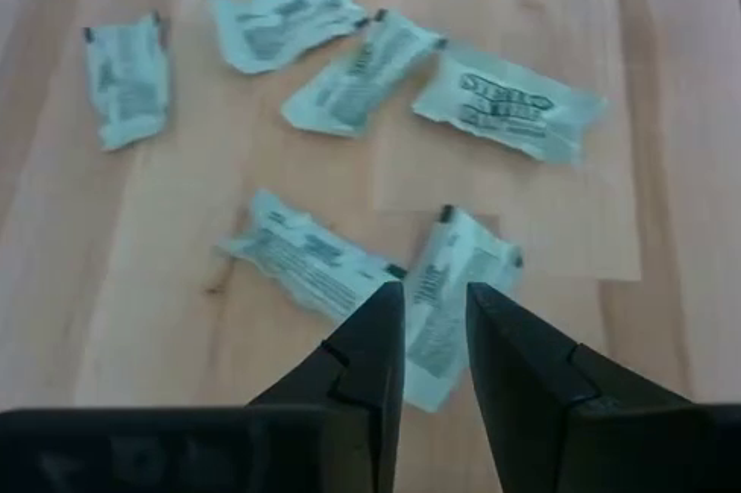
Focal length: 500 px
Which side edge of the image does the packet at (486, 96) fail to be nearer to than the pale green paper sachet at (129, 76), left or right?
Answer:
left
Which direction, left or right, is a sideways-moving arm going if it passes over the pale green paper sachet at (129, 76) before the packet at (486, 96)?
Answer:
right
